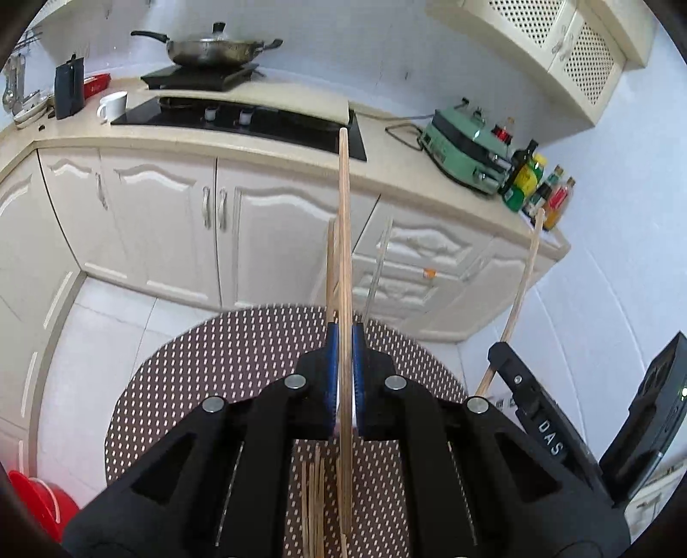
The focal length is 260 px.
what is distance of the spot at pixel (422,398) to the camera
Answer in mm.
About 71 millimeters.
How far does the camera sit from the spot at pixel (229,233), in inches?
About 27.0 inches.
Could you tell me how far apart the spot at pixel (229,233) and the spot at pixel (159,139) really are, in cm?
About 32.8 centimeters.
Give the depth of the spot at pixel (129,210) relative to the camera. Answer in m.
About 0.590 meters.
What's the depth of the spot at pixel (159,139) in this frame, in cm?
About 45.2 centimeters.
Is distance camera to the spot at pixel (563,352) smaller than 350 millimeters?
No.
